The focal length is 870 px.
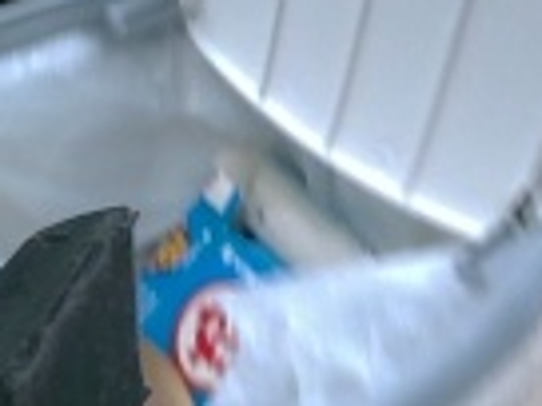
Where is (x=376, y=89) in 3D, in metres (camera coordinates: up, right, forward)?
(0.034, 0.032, 0.261)

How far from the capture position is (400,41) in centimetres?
24.8

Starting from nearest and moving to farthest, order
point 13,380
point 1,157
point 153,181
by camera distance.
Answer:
point 13,380, point 1,157, point 153,181

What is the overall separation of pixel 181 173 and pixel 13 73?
69 millimetres

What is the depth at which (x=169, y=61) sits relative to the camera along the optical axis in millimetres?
324

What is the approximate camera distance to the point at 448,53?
0.778ft

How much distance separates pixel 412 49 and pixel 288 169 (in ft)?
0.28

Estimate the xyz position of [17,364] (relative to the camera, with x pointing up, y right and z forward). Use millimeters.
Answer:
(-13, -20, 70)

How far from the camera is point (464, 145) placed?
0.24 m

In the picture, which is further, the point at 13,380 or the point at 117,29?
the point at 117,29

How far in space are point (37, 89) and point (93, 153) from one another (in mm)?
30

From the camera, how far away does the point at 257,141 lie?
1.057ft

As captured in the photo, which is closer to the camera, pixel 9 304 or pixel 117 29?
pixel 9 304

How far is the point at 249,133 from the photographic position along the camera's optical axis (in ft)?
1.06

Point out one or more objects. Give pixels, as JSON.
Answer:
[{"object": "packaging", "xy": [209, 292]}]

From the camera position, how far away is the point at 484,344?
0.677ft

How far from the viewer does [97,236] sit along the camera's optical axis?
9.2cm
